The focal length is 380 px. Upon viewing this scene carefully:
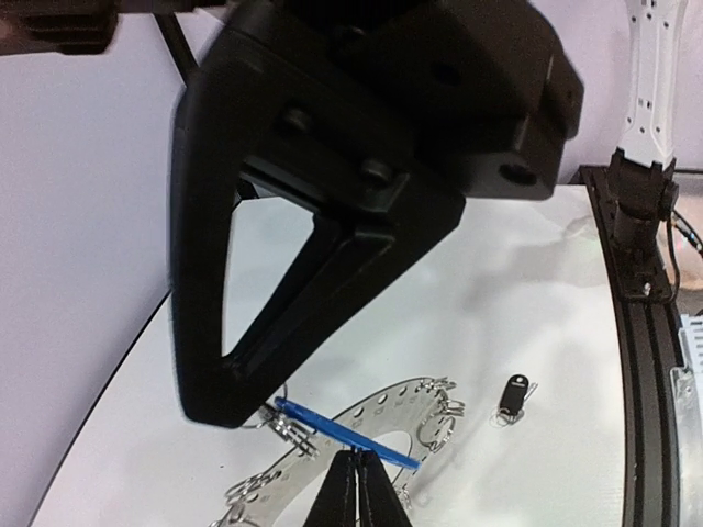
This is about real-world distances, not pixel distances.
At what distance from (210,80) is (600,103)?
658mm

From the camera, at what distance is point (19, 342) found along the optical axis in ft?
1.351

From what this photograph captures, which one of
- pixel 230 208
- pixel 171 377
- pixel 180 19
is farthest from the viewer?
pixel 180 19

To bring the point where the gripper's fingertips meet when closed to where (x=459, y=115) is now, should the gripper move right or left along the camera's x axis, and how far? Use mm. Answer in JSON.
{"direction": "right", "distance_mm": 21}

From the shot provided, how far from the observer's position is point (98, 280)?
0.547m

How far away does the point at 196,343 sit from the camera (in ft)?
0.244

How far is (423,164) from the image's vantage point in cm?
7.8

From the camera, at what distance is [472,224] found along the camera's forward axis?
543 millimetres

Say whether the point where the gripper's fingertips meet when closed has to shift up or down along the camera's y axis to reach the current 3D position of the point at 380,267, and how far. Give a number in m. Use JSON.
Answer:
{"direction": "up", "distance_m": 0.053}

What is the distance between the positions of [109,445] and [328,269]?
0.543 meters

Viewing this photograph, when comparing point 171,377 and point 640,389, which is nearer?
point 640,389

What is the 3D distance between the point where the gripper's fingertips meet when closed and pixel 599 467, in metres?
0.305

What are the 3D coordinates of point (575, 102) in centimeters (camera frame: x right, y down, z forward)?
(5.0, -3.4, 6.5)

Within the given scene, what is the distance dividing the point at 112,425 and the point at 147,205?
0.394m

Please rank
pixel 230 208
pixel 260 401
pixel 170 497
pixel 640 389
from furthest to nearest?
pixel 170 497 → pixel 640 389 → pixel 260 401 → pixel 230 208

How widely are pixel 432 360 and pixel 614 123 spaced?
50.7cm

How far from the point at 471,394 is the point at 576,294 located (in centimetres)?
18.2

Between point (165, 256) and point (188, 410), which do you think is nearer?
point (188, 410)

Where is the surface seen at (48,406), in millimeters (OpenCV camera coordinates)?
(-471, 228, 447)

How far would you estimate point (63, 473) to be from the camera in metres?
0.403

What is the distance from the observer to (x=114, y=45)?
0.518 m

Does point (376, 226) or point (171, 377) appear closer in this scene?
point (376, 226)

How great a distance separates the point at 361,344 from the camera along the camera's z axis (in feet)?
1.461

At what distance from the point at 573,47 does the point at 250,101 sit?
24.08 inches

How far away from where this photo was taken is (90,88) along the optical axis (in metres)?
0.494

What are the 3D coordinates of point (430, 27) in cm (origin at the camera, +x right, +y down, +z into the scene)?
(1.4, -3.9, 5.2)

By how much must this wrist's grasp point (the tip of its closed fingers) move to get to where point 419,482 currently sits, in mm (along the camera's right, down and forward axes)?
(68, 147, 210)
